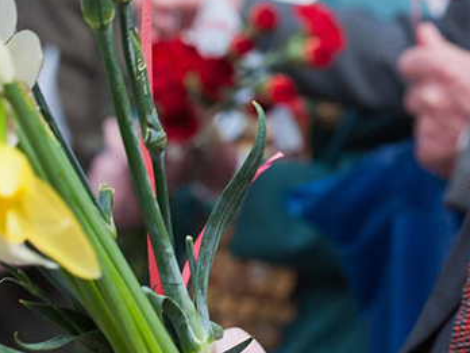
Input: Could you estimate how far the surface at 118,318 is from the camera? (Unit: cm)
Output: ~46.4 cm
Input: Taking depth into account, what's the distance between the surface at 27,223 and the green leaf at pixel 226,215? (Unit: cm)
Output: ~10.0 cm
Input: What's the camera depth reading for the surface at 26,192? (Unit: cm)
Output: ~41.5 cm
Input: Compute the depth of the green leaf at pixel 226,215 in camera coordinates. (Unit: cm)
Output: ~50.8 cm
